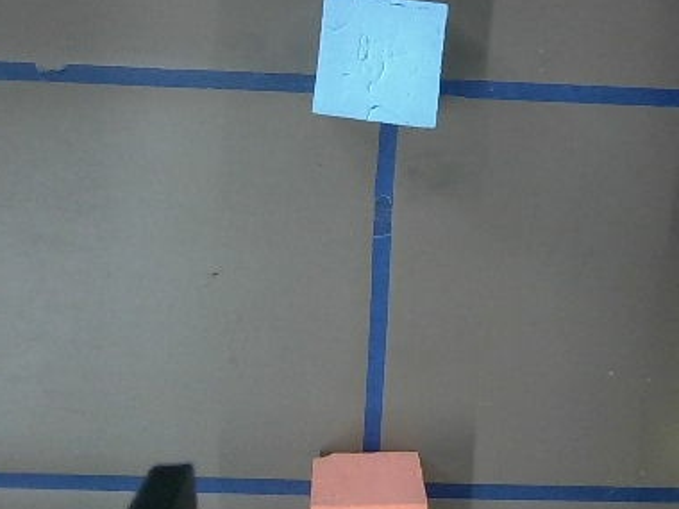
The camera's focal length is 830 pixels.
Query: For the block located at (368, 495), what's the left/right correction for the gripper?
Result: The off-center distance of the block located at (368, 495) from the gripper centerline is 20 millimetres to the left.
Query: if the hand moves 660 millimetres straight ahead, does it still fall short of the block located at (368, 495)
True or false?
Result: false
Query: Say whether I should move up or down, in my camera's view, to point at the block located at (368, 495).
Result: To point right at the block located at (368, 495), the image-frame shift for the gripper is down.
